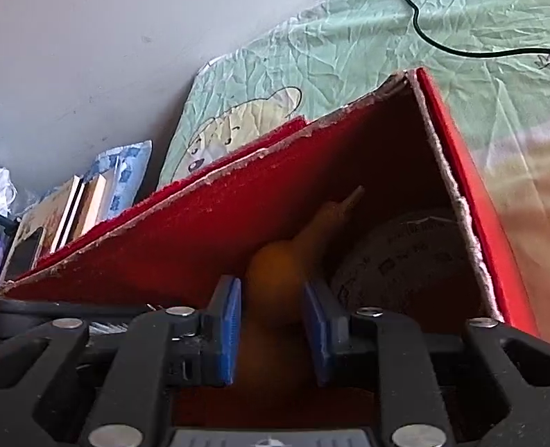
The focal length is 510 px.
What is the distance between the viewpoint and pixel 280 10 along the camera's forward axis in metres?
0.571

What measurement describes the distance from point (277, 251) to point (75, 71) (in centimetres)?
55.4

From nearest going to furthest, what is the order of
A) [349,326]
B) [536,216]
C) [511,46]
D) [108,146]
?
[349,326] < [536,216] < [511,46] < [108,146]

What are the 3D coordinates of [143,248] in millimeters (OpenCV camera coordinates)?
(-67, 13, 258)

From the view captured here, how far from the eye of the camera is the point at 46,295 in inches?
11.57

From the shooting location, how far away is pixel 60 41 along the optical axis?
0.629 metres

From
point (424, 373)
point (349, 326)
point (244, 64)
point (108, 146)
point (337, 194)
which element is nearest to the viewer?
point (424, 373)

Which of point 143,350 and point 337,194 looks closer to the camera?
point 143,350

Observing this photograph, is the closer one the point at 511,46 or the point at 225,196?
the point at 225,196

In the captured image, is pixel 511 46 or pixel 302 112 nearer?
pixel 511 46

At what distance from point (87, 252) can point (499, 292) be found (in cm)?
21.3

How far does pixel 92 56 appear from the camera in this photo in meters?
0.644

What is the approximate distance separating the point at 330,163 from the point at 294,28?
1.266 ft

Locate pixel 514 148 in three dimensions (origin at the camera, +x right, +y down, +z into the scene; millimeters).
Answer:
(146, -42, 288)

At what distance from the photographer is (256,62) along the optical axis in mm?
561

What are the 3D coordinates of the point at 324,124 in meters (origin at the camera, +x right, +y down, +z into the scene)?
(0.019, -0.039, 0.201)

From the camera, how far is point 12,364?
0.076m

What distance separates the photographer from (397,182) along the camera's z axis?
0.731 ft

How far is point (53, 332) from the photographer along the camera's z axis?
86mm

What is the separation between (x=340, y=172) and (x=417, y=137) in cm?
3.6

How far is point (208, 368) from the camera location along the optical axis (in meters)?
0.098

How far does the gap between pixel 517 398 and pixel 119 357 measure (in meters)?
0.060

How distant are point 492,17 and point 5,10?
0.602 metres
